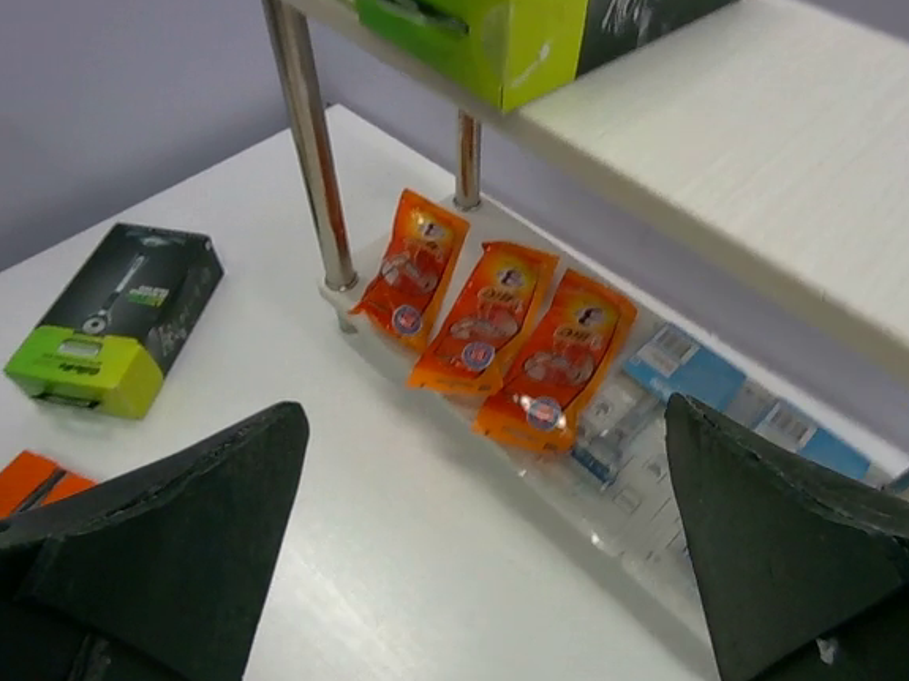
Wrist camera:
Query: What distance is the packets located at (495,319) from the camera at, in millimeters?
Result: approx. 527 mm
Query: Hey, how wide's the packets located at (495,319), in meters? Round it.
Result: approx. 0.07 m
